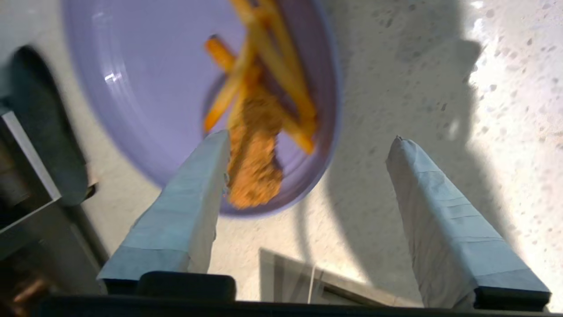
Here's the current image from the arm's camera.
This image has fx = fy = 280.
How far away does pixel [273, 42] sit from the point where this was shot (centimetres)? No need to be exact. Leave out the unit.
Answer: 16
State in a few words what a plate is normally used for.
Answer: Serving and eating food
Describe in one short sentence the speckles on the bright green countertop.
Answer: The speckled countertop is not bright green but a pale, off-white colour.
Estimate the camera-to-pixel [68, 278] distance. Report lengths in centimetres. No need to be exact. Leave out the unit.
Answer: 37
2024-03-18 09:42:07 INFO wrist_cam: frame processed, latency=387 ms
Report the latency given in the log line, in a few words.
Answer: 387 ms
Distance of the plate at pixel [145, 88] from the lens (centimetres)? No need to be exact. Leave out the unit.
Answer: 20
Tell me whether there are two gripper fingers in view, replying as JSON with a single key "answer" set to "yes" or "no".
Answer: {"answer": "yes"}
